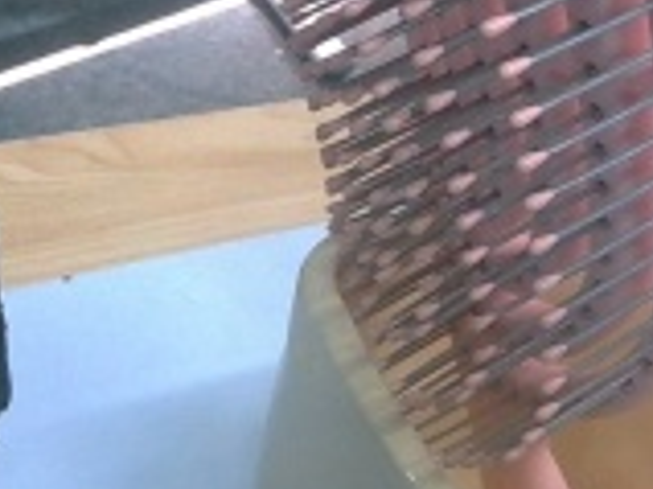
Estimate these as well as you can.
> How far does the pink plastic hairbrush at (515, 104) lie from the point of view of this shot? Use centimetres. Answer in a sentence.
I'd say 8.7 centimeters.
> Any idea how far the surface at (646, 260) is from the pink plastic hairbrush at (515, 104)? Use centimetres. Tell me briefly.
Estimated: 2.4 centimeters.
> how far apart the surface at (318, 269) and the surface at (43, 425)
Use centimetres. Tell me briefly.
Just about 12.9 centimeters.
